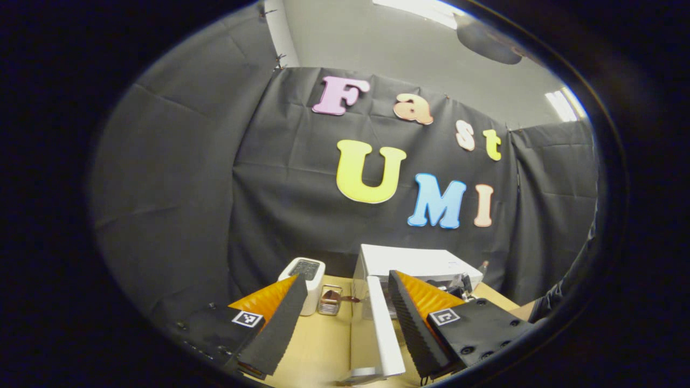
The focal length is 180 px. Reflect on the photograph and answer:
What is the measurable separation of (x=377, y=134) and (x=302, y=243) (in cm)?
75.2

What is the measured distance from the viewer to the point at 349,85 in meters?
0.85

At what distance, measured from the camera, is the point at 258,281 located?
759mm

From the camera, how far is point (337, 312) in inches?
20.20

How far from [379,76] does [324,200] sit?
3.215ft

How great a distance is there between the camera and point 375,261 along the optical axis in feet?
1.78

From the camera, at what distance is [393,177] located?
85.0cm

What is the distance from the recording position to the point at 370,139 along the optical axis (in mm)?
861

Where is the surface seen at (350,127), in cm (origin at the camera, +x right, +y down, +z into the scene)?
(2.3, -42.6, 85.1)

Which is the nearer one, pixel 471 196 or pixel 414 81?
pixel 471 196

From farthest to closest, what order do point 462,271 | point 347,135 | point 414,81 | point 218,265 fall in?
point 414,81
point 347,135
point 218,265
point 462,271

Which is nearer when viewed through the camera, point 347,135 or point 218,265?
point 218,265

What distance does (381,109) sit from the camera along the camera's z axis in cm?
86.5

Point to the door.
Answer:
(384, 328)

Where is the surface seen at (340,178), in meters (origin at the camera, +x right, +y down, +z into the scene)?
(-0.026, -0.109, 0.817)

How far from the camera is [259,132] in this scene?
2.415 ft

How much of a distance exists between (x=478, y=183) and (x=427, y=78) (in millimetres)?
1170

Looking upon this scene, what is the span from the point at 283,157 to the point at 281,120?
23.8 cm
